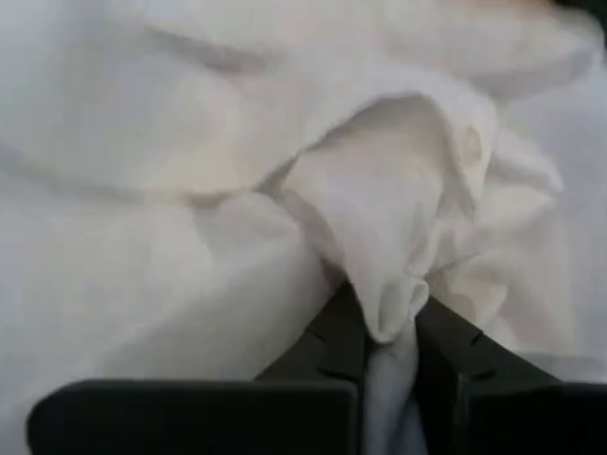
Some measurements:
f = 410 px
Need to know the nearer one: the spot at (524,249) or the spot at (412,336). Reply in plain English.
Depth-wise, of the spot at (524,249) and the spot at (412,336), the nearer is the spot at (412,336).

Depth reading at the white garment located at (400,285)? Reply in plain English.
The white garment located at (400,285) sits 9.5 cm from the camera.

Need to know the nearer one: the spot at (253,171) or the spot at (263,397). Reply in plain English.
Between the spot at (253,171) and the spot at (263,397), the one more in the foreground is the spot at (263,397).

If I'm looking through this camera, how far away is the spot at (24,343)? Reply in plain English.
The spot at (24,343) sits 12.7 cm from the camera.

